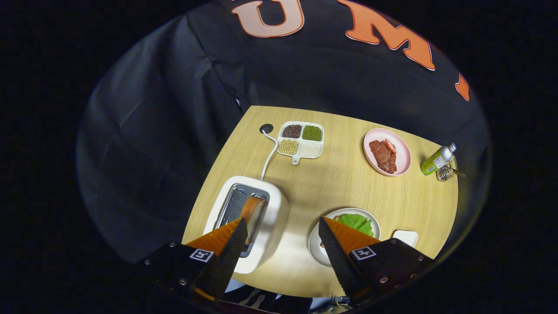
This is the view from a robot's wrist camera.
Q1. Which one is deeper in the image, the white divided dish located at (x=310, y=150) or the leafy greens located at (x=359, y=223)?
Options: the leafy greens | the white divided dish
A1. the white divided dish

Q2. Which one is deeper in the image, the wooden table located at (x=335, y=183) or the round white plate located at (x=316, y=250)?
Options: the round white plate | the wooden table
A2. the wooden table

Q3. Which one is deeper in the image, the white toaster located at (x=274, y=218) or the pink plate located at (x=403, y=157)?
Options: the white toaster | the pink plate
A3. the pink plate

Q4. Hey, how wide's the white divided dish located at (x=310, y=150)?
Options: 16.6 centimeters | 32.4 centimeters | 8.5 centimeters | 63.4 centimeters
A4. 16.6 centimeters

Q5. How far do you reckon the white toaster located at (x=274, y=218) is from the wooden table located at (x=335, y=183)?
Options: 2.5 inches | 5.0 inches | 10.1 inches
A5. 10.1 inches

